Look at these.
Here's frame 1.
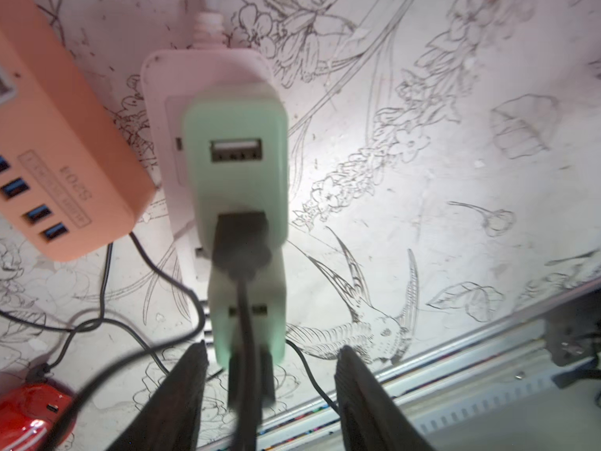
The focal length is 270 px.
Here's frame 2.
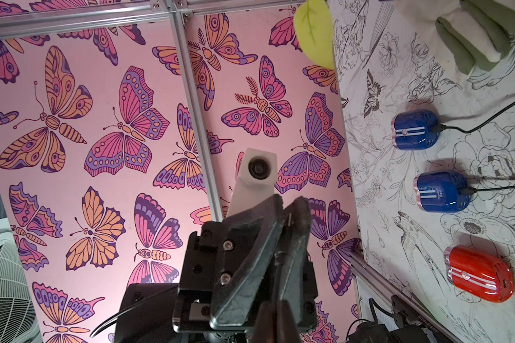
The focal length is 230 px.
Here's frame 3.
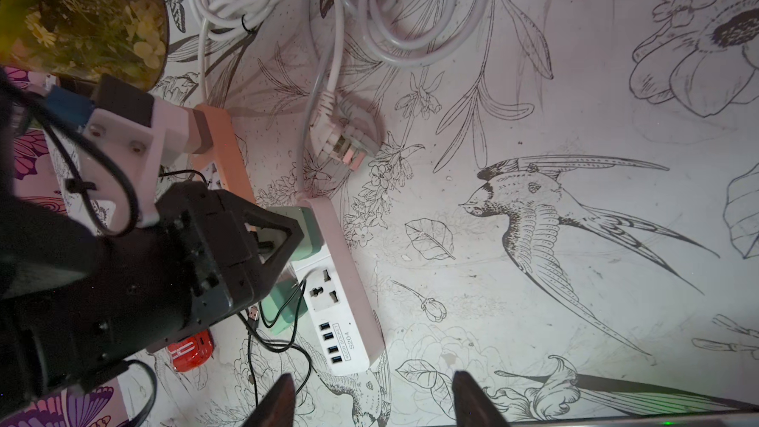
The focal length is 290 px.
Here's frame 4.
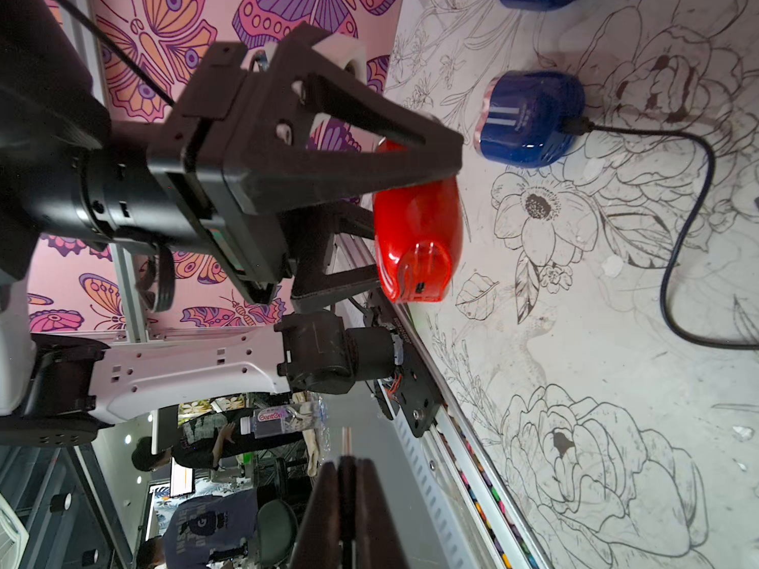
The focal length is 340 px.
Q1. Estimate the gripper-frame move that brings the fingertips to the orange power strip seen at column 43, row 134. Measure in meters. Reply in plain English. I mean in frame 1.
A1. To touch the orange power strip seen at column 43, row 134, the robot must shift its gripper 0.087 m to the left, 0.067 m up and 0.039 m forward.

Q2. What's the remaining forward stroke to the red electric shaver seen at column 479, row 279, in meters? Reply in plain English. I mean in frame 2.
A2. Looking down the gripper's axis, the fingertips are behind the red electric shaver seen at column 479, row 279 by 0.140 m.

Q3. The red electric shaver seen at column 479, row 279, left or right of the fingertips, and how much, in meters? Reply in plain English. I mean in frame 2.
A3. To be in line with the red electric shaver seen at column 479, row 279, the fingertips should slide 0.248 m to the right.

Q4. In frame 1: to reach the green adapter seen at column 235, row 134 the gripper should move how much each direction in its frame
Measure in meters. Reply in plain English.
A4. The displacement from the fingertips to the green adapter seen at column 235, row 134 in the end-effector frame is 0.009 m to the left, 0.075 m up and 0.000 m back.

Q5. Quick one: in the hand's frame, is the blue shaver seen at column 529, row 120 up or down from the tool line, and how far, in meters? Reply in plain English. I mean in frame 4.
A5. To bring the jaws onto the blue shaver seen at column 529, row 120 vertically in the wrist view, the gripper should travel 0.079 m up.

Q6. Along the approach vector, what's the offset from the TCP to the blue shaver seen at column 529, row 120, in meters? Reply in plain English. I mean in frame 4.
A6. Along the gripper's pointing direction, the blue shaver seen at column 529, row 120 lies ahead of the fingertips by 0.176 m.

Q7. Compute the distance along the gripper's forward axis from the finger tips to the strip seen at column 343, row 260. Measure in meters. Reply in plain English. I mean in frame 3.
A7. Along the tool axis, the strip seen at column 343, row 260 sits beyond the tool tip by 0.173 m.

